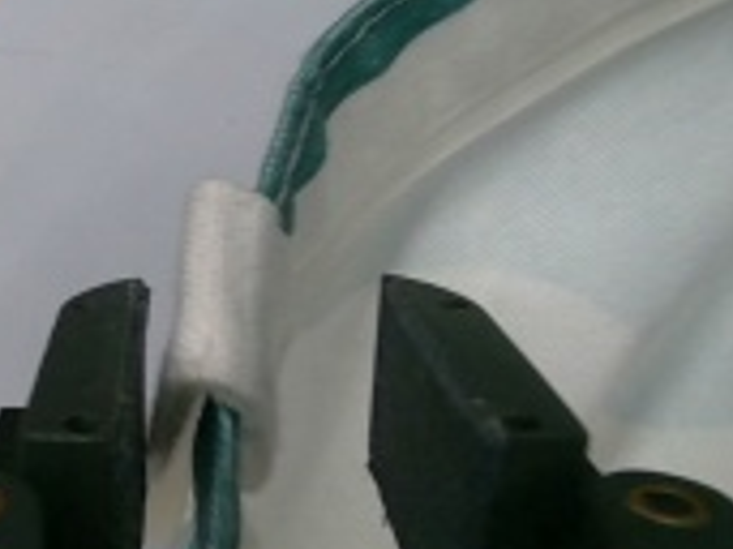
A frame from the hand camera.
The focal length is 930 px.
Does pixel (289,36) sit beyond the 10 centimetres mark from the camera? yes
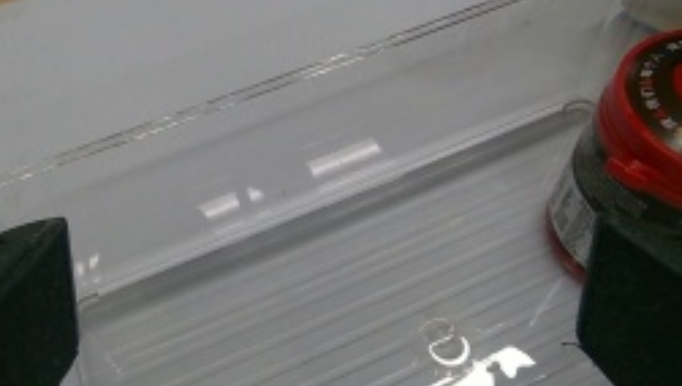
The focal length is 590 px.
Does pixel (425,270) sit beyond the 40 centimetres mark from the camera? no
